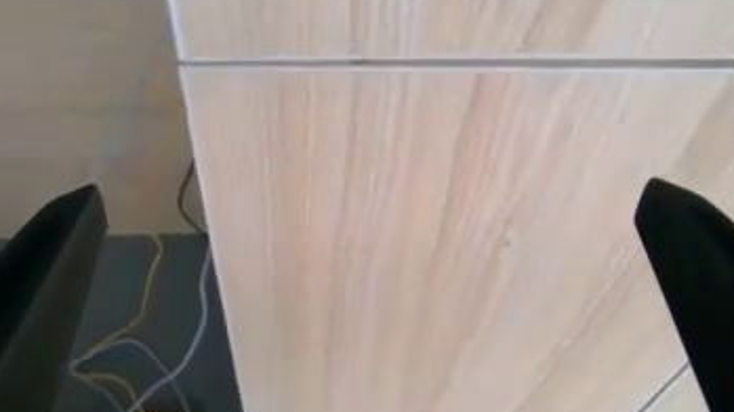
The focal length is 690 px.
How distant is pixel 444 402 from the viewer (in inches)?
30.71

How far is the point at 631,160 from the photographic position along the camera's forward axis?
444mm

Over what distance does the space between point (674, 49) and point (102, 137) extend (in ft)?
3.108

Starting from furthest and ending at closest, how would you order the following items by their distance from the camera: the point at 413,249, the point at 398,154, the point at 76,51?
the point at 76,51, the point at 413,249, the point at 398,154

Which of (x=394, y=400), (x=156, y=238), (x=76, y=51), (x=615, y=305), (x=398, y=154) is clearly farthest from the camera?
(x=156, y=238)

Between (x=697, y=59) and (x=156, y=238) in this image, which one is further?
(x=156, y=238)

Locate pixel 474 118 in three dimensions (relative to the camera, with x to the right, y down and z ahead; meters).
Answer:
(0.059, -0.049, 0.392)

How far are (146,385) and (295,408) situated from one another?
50.8 centimetres

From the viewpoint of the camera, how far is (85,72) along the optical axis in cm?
99.7

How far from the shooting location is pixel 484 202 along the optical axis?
461mm

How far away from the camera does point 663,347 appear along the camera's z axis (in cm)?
71.3

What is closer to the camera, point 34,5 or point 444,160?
point 444,160

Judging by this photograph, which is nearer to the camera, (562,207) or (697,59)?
(697,59)

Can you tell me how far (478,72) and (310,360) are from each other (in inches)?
14.77

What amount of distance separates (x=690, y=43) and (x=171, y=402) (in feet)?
3.333

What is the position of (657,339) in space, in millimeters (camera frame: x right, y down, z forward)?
(287, 133, 695)

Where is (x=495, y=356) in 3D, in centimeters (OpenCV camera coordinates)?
(12.5, 14.8, 68.3)

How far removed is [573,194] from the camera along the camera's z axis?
18.38 inches

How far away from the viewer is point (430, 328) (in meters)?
0.615

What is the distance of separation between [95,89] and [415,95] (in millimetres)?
796

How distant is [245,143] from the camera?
1.268ft

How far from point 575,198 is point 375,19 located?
0.706 feet

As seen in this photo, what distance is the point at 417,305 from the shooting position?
577mm
